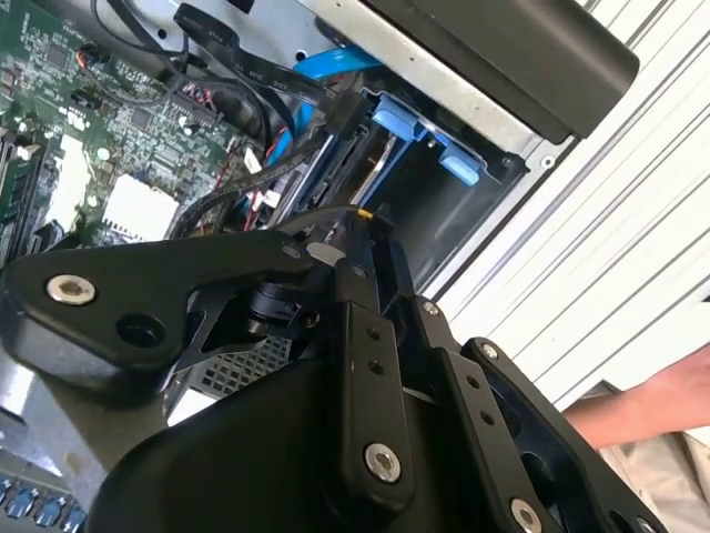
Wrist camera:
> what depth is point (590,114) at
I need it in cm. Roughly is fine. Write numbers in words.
Fifteen centimetres.
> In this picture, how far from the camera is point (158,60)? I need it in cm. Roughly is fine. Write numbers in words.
Twenty-nine centimetres.
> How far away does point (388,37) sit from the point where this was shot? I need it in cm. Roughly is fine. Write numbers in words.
Fourteen centimetres.
